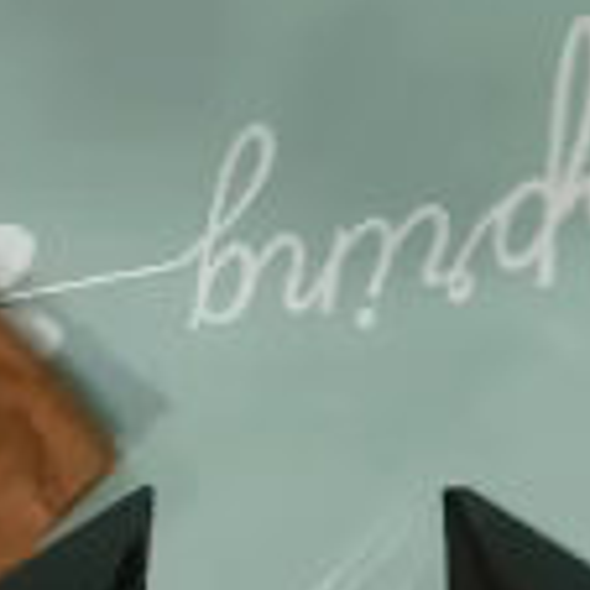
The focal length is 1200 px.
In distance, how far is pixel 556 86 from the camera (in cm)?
21.5

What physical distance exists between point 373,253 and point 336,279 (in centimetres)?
1.0

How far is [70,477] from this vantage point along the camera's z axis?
279 millimetres

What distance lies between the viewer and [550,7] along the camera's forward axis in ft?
0.70

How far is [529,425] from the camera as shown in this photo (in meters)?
0.23

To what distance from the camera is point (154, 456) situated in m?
0.28

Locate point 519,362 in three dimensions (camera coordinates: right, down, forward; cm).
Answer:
(4.3, 1.3, 23.0)

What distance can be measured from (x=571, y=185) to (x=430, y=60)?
0.115 feet

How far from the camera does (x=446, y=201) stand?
0.23 m

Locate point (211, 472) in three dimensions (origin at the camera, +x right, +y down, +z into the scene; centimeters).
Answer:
(-1.9, 4.0, 26.9)

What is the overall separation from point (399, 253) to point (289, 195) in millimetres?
26

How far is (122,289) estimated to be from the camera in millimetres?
267

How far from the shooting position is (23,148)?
269 mm

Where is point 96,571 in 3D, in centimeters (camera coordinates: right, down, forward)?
(-2.6, 3.6, 15.7)

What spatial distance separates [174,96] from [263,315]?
50mm

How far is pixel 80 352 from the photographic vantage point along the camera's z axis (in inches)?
10.84

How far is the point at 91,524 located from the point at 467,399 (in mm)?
90

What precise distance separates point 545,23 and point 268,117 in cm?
5.8
